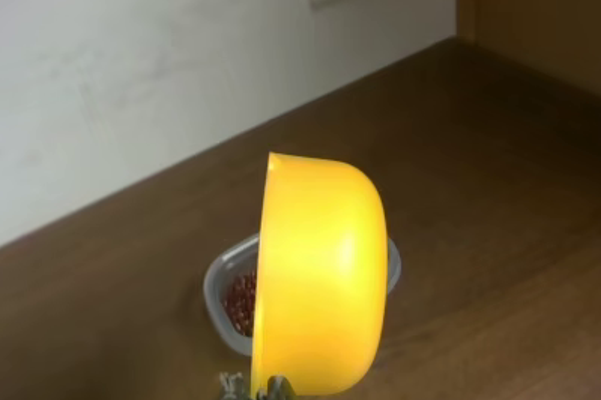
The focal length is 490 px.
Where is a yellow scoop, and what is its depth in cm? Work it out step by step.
Position in the image: (322, 253)
Edges: (257, 273), (384, 281)
Size in the image = √((384 − 257)² + (281 − 273)²) = 127 px
Physical size ≈ 2.7 cm
Depth = focal length × physical size ÷ size in the image = 490 × 2.7 ÷ 127 = 10.4 cm
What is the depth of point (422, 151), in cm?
60.0
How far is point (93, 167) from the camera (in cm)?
66.2
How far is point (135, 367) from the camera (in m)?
0.472
